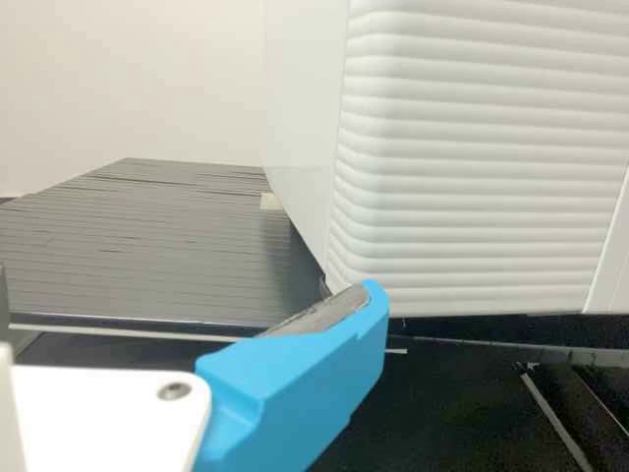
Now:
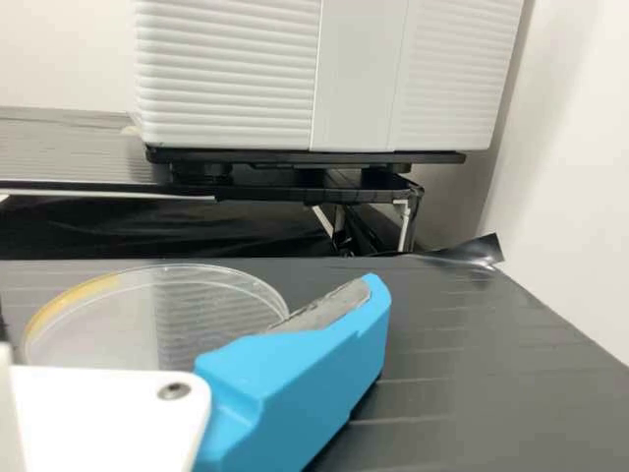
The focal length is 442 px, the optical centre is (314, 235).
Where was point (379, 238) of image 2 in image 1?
[605, 383]
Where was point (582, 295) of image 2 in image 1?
out of view
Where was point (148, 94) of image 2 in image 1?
[364, 250]
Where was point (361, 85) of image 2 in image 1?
out of view
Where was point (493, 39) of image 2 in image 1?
out of view
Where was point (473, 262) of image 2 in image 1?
out of view
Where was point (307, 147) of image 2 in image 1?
[578, 310]
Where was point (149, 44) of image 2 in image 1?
[378, 182]
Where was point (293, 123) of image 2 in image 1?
[566, 279]
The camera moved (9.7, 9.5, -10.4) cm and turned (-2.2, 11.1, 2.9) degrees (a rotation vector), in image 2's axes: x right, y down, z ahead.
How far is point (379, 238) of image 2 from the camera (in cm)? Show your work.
Same point in image 1: (605, 383)
Lens distortion: small
Without the rotation = (605, 383) rotated by (2.2, -11.1, -2.9) degrees = (498, 340)
Shift in x = 498 - 379 = 119 px
Pixels from centre = 498 - 314 = 184 px
Depth = (focal length * move right - pixels from centre * move ahead) / shift = (442 * 9.7 - 184 * (-10.4)) / 119 = (4287.4 - (-1913.6)) / 119 = 6201 / 119 = 52.1 cm
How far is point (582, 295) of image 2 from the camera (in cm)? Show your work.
Same point in image 1: out of view, so can't triangulate
Depth ≈ 35.3 cm
